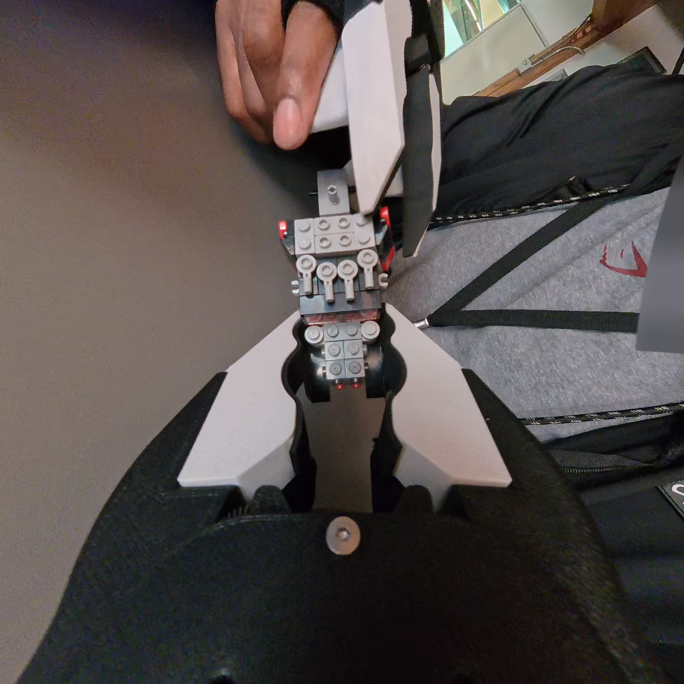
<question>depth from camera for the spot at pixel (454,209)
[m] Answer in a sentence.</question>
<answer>The range from the camera to the spot at pixel (454,209) is 0.318 meters.</answer>
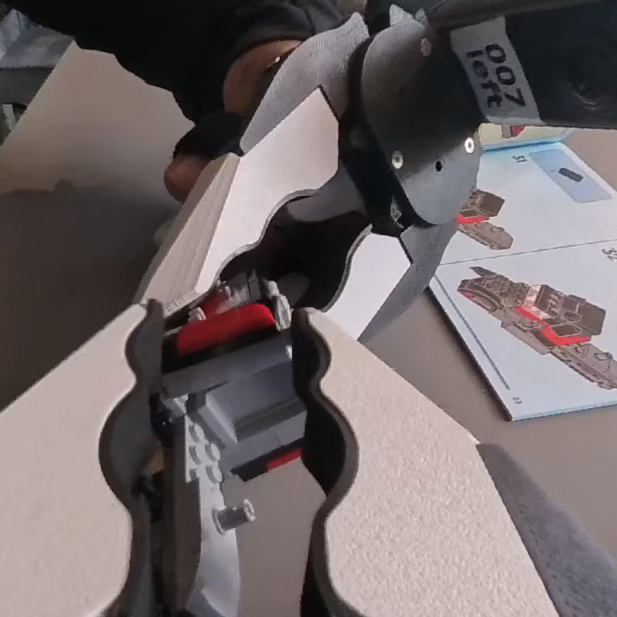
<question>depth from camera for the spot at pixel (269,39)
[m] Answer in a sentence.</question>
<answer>The range from the camera to the spot at pixel (269,39) is 0.293 meters.</answer>
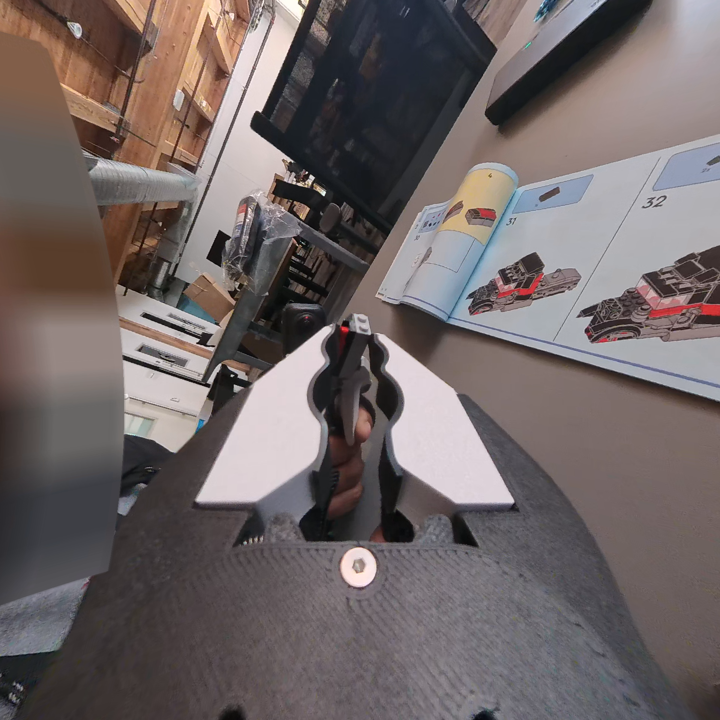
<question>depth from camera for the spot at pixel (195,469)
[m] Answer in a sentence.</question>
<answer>The range from the camera to the spot at pixel (195,469) is 0.070 meters.</answer>
